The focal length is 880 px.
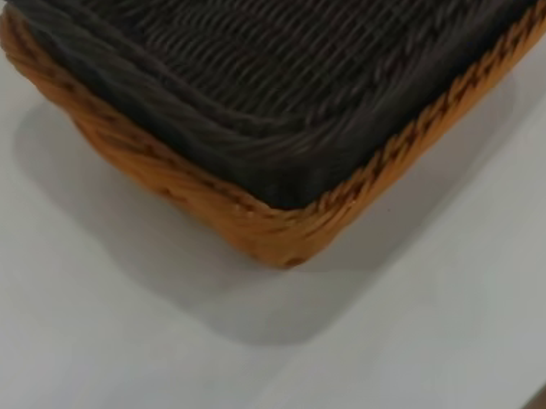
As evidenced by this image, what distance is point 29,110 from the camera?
1.638 ft

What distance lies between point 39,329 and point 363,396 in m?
0.16

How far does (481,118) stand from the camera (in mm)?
491

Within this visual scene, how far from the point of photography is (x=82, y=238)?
1.518 ft

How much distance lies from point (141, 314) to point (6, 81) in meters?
0.16

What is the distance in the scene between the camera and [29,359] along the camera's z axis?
43.6 cm

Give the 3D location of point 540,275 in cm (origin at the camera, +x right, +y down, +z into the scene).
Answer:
(13.6, 3.6, 44.1)

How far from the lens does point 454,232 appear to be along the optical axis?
456 millimetres

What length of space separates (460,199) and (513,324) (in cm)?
7.5

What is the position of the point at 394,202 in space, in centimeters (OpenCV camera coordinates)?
(6.4, -0.1, 46.8)

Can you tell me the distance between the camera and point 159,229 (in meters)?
0.47

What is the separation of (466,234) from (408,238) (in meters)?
0.03

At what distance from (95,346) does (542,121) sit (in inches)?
10.54

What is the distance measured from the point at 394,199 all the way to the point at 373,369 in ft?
0.31

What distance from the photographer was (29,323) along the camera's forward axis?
442 mm

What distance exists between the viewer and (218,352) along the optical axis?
437 millimetres

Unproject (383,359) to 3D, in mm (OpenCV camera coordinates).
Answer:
(54, 76, 428)

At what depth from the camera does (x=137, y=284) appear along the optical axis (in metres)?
0.46
